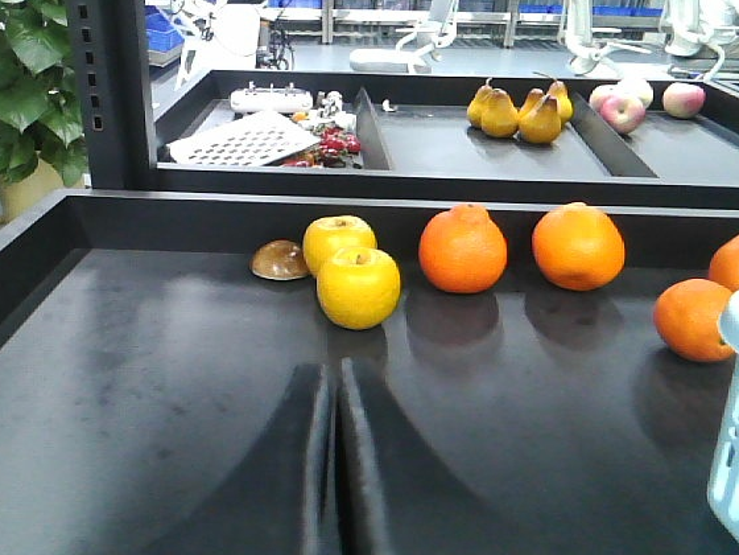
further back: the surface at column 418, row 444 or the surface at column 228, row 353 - the surface at column 228, row 353
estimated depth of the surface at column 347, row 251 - 0.661 metres
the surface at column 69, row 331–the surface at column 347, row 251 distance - 0.279 metres
